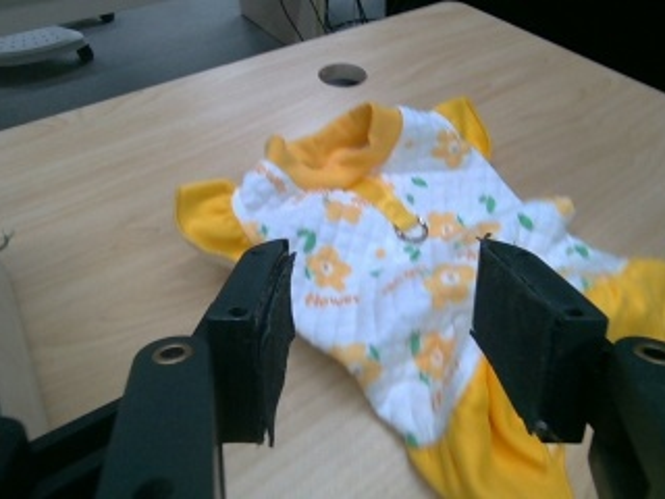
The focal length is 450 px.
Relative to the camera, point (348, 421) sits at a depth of 9 in.
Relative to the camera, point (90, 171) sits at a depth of 14 in.
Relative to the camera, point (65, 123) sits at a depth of 15 in.
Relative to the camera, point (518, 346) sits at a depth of 3 in.
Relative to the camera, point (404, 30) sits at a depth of 21 in.
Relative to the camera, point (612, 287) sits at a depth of 9 in.
